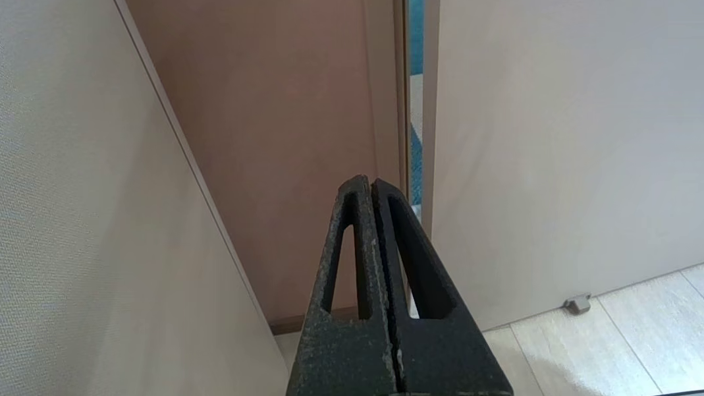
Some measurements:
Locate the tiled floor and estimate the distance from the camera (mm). [633, 334], 847 mm
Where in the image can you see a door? [568, 128]
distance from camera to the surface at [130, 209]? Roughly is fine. 331 mm.
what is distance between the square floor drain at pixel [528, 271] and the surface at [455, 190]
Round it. I don't see any square floor drain in this image.
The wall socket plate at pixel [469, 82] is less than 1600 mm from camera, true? I can't spot any wall socket plate.
